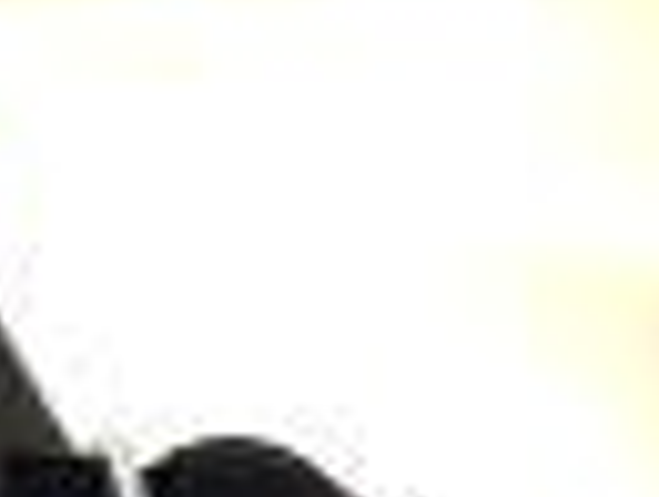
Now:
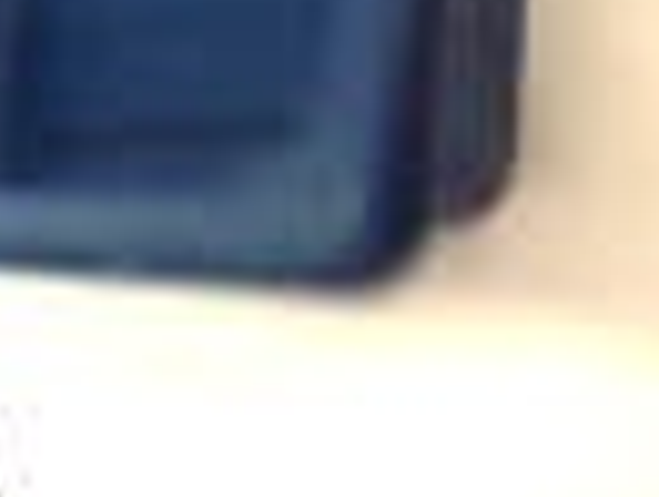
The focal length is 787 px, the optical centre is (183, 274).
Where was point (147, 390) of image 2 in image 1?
[101, 99]
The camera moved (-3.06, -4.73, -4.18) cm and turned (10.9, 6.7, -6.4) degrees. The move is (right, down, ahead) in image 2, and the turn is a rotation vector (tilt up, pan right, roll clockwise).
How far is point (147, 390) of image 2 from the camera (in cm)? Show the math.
Match in image 1: (101, 99)
Lens distortion: small
With the camera's turn undone = (101, 99) rotated by (-10.9, -6.7, 6.4) degrees = (21, 237)
Shift in y = 237 - 390 = -153 px
Pixels from centre = 237 - 274 = -37 px
Depth = (focal length * move down - pixels from centre * move ahead) / shift = (787 * (-4.73) - (-37) * (-4.18)) / (-153) = (-3722.51 - 154.66) / (-153) = -3877.17 / (-153) = 25.3 cm
